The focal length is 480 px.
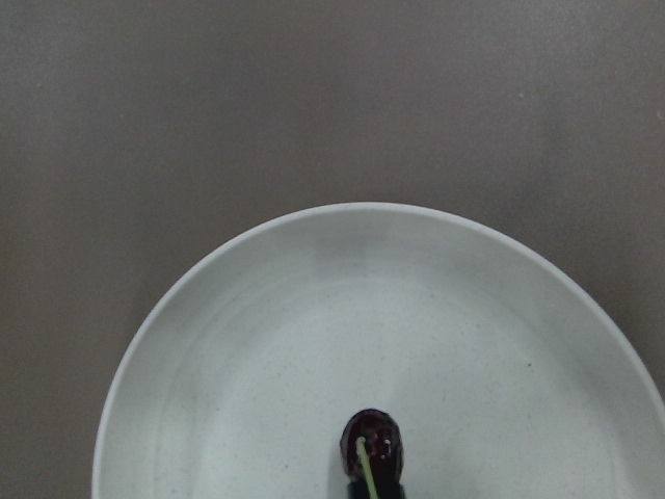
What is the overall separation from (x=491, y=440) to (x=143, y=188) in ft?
0.575

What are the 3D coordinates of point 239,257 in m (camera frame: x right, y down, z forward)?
(-0.035, 0.004, 0.180)

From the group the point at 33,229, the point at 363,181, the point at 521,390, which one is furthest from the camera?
the point at 33,229

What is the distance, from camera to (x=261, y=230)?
0.576 feet

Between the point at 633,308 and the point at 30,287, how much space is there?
0.249m

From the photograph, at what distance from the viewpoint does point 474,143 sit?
0.192 m

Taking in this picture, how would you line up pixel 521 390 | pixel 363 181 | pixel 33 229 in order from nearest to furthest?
1. pixel 521 390
2. pixel 363 181
3. pixel 33 229

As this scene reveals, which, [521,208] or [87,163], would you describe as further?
[87,163]

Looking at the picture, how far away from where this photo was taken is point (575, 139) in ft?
0.610

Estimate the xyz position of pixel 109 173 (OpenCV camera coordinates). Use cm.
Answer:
(-10.1, -3.4, 21.7)

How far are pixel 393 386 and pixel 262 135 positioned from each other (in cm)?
11.7

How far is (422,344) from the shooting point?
183 millimetres

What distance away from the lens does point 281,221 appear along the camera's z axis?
17.5 cm

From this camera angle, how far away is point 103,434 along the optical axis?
0.598 ft

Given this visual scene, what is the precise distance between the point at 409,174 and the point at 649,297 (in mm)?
99

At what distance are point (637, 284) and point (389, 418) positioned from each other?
104mm

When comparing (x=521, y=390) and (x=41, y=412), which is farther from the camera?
(x=41, y=412)

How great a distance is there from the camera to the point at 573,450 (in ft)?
0.554

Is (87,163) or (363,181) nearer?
(363,181)

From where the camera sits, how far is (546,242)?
183 millimetres

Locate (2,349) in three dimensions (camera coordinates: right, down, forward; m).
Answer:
(-0.148, 0.046, 0.214)

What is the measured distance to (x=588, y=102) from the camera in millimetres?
187

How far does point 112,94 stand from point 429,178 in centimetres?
15.1
